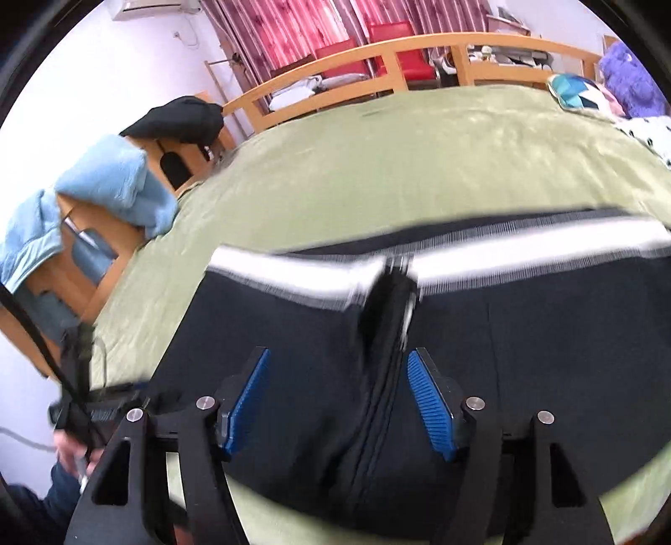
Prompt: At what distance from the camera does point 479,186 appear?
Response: ~12.1 in

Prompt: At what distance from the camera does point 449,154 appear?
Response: ~15.4 in

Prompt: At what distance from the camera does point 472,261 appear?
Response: ~7.9 in

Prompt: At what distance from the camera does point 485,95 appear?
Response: ~22.6 in

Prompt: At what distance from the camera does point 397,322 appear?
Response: ~7.7 in

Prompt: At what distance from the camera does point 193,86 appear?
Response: ~51.9 in

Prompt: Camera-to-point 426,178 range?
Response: ~14.2 in

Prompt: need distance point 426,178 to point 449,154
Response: ~3.9 in

